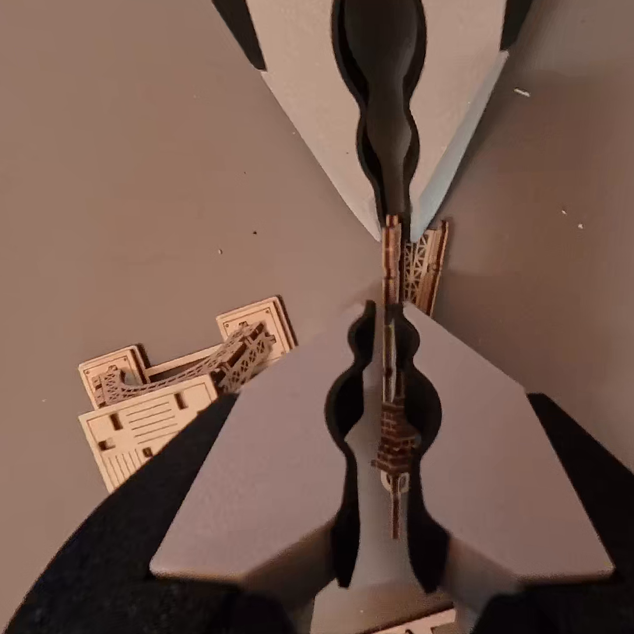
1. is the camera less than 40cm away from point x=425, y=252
Yep.
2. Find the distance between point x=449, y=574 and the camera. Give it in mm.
Roughly 65mm.
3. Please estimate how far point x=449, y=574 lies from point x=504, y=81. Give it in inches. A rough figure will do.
Around 6in, point to point.
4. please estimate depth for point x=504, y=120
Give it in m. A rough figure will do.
0.16m from the camera.
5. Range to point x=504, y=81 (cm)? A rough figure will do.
The depth is 16cm.
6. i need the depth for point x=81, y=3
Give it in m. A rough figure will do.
It's roughly 0.20m from the lens.
